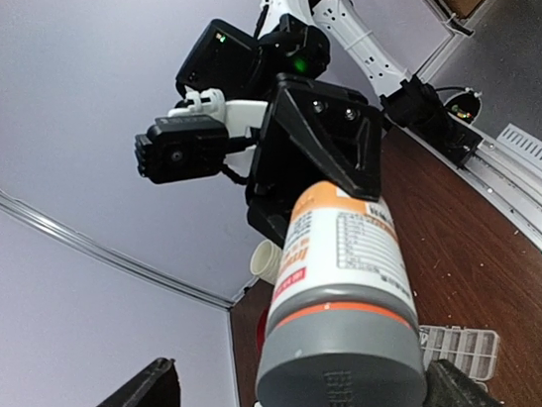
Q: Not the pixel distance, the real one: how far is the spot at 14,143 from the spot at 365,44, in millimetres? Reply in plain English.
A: In the real scene, the spot at 14,143 and the spot at 365,44 are separated by 841 mm, point to point.
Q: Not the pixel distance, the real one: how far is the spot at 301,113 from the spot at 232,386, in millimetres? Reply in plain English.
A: In the real scene, the spot at 301,113 and the spot at 232,386 are separated by 818 mm, point to point.
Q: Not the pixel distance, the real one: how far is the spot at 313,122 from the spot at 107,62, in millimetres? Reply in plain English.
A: In the real scene, the spot at 313,122 and the spot at 107,62 are separated by 653 mm, point to point.
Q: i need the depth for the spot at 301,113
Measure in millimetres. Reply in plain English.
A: The camera is separated from the spot at 301,113 by 169 mm.
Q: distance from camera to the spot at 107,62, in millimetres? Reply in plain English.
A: The spot at 107,62 appears at a camera distance of 627 mm.
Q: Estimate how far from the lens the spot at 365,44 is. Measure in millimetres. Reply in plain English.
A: The depth of the spot at 365,44 is 475 mm.
